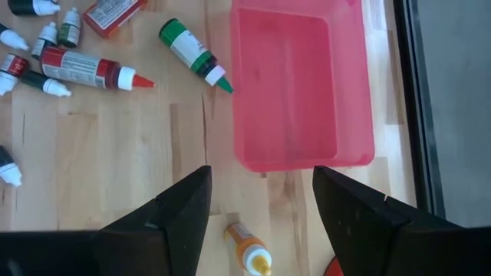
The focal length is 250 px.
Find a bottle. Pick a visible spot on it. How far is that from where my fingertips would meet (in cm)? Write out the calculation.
Where the fingertips would meet: pixel (268, 181), depth ≈ 10.9 cm
Bottle: pixel (192, 52), depth ≈ 31.8 cm
Forward = object depth - fingertip depth = 31.8 - 10.9 = 20.9 cm
Right of the fingertips ≈ -7.7 cm
Down from the fingertips ≈ -12.8 cm
Straight-line distance = √(forward² + right² + down²) = √(20.9² + (-7.7)² + (-12.8)²) = 25.7 cm
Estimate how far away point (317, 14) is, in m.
0.40
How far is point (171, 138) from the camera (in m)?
0.33
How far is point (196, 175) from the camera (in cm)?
9.5
